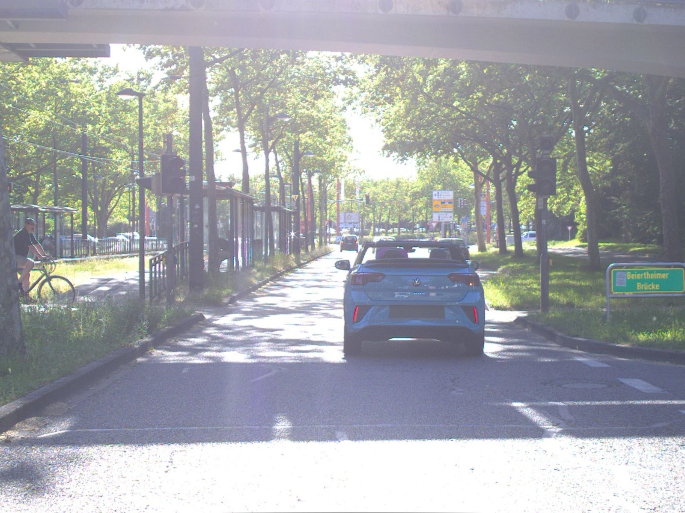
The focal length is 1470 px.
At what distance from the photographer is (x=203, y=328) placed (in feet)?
76.3

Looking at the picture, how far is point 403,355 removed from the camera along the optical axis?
60.0ft

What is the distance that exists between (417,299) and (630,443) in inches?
279

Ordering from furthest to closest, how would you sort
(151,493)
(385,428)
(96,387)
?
1. (96,387)
2. (385,428)
3. (151,493)

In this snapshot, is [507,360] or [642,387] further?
[507,360]

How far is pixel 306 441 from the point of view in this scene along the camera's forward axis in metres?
10.5

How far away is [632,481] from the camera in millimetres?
8703

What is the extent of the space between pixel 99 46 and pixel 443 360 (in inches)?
570

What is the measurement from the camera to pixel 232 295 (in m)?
31.0

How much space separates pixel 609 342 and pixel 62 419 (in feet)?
29.5

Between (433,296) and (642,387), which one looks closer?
(642,387)

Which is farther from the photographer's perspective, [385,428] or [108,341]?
[108,341]

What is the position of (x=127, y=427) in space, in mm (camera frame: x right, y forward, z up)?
(-1664, 11365, -1317)

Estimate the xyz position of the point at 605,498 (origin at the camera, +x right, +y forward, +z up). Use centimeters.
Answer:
(149, 829, -136)

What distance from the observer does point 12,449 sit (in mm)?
10323

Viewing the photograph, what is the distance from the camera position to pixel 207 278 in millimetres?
33743

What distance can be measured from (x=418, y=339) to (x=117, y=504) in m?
9.67

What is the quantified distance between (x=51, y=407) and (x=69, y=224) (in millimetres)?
59952

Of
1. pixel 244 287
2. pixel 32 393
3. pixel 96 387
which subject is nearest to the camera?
pixel 32 393

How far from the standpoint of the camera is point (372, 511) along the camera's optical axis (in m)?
8.02

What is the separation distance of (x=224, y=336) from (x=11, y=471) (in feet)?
39.5

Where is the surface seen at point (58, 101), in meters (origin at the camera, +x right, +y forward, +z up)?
(-12.45, 64.35, 6.78)

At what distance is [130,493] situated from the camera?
8.57 m
